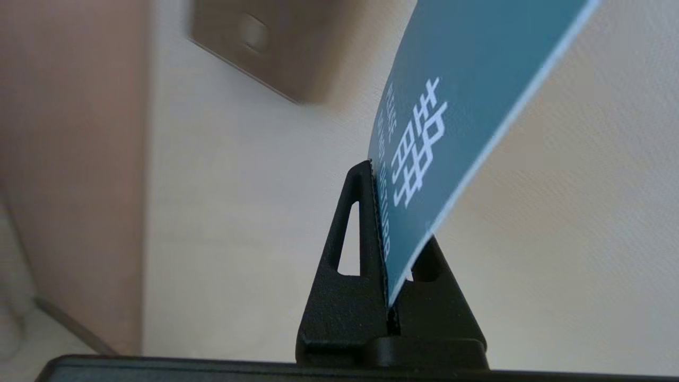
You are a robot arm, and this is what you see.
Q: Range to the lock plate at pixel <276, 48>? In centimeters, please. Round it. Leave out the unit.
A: 17
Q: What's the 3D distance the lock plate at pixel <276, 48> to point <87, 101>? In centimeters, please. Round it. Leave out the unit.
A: 27
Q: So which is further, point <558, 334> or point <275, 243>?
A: point <275, 243>
